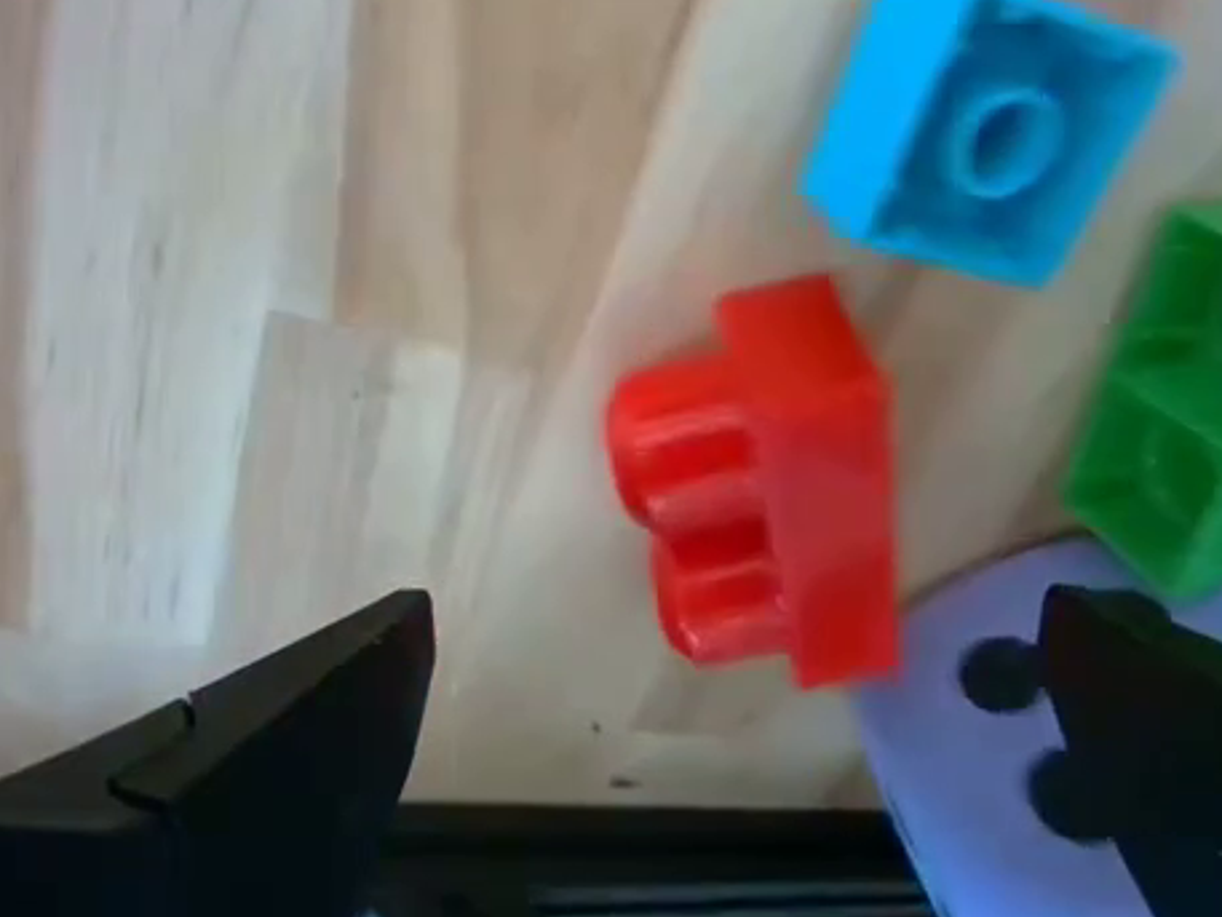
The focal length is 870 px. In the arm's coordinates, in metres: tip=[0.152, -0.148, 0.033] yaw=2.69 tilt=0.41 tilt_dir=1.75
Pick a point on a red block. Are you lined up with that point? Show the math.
Red block: at (744, 426)
Spot straight below the gripper: (700, 517)
Offset right in the picture ≈ 0.006 m
Offset up in the picture ≈ 0.015 m
Picture right, in the arm's axes = (cos(yaw), sin(yaw)) = (cos(2.69), sin(2.69)) = (-0.900, 0.436)
Picture up, in the arm's axes = (-sin(yaw), cos(yaw)) = (-0.436, -0.900)
Move = offset right × picture right + offset up × picture up = 0.006 × (-0.900, 0.436) + 0.015 × (-0.436, -0.900) = (-0.012, -0.011) m
Target = tip + move = (0.152, -0.148) + (-0.012, -0.011) = (0.140, -0.159) m
Distance to move = √((-0.012)² + (-0.011)²) = 0.016 m
Lined up (within 0.02 m)? 0.016 < 0.02, so yes
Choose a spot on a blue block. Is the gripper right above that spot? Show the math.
Blue block: at (998, 89)
Spot straight below the gripper: (700, 517)
Offset right in the picture ≈ 0.037 m
Offset up in the picture ≈ 0.055 m
Picture right, in the arm's axes = (cos(yaw), sin(yaw)) = (cos(2.69), sin(2.69)) = (-0.900, 0.436)
Picture up, in the arm's axes = (-sin(yaw), cos(yaw)) = (-0.436, -0.900)
Move = offset right × picture right + offset up × picture up = 0.037 × (-0.900, 0.436) + 0.055 × (-0.436, -0.900) = (-0.057, -0.033) m
Target = tip + move = (0.152, -0.148) + (-0.057, -0.033) = (0.095, -0.181) m
Distance to move = √((-0.057)² + (-0.033)²) = 0.066 m
Lined up (within 0.02 m)? 0.066 ≥ 0.02, so no
